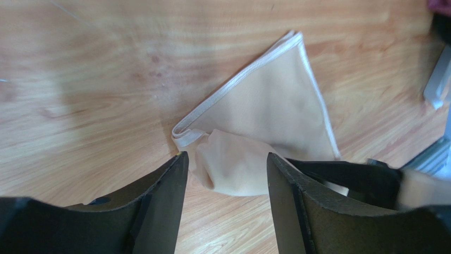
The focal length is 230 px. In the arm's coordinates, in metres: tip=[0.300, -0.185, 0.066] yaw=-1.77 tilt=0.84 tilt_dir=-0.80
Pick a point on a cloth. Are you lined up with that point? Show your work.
Cloth: pixel (262, 116)
Spot straight below the gripper: (193, 139)
Gap right in the image ≈ 0.079 m
Gap up in the image ≈ 0.013 m
Image right, in the arm's axes = (cos(yaw), sin(yaw)) = (cos(-1.77), sin(-1.77)) = (-0.198, -0.980)
Image up, in the arm's axes = (-sin(yaw), cos(yaw)) = (0.980, -0.198)
Move = gap right × image right + gap up × image up = 0.079 × (-0.198, -0.980) + 0.013 × (0.980, -0.198) = (-0.003, -0.080) m
Goal = tip + move = (0.300, -0.185) + (-0.003, -0.080) = (0.297, -0.265) m
Length of the move = √((-0.003)² + (-0.080)²) = 0.080 m
Lined up (within 0.02 m)? 0.080 ≥ 0.02, so no
